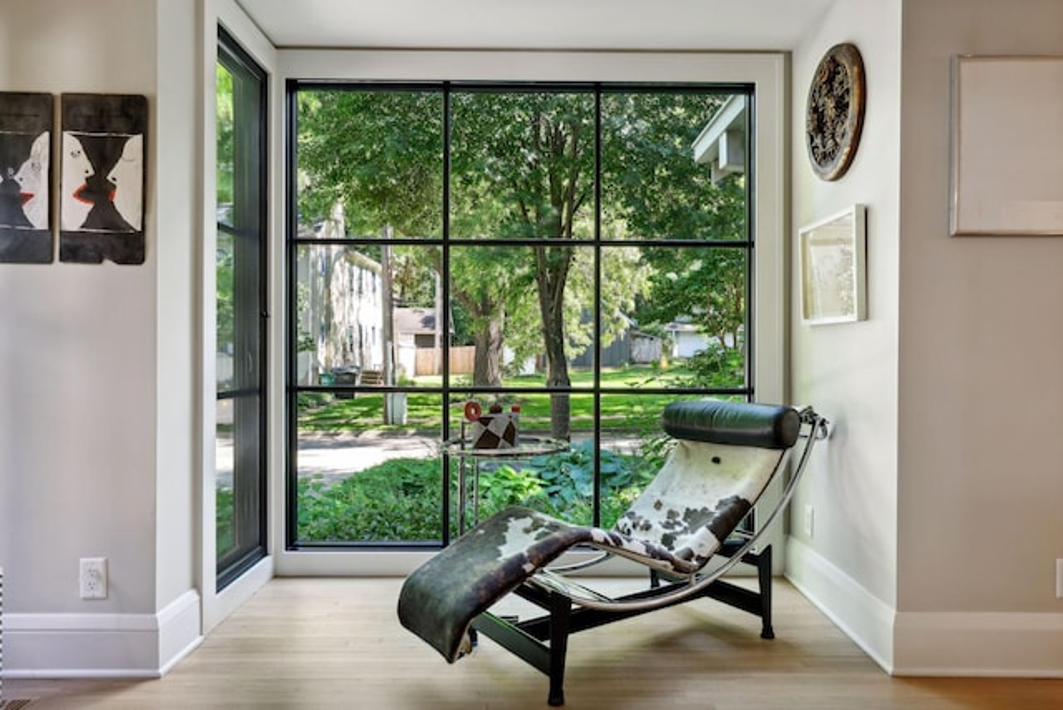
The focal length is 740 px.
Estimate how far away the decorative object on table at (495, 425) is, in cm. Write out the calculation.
Opposite edges: (464, 414), (519, 414)
Actual size ~ 21.3 cm
Size in the image = 519 - 464 = 55 px
Depth = focal length * actual size / size in the image = 740 * 21.3 / 55 = 286.6 cm
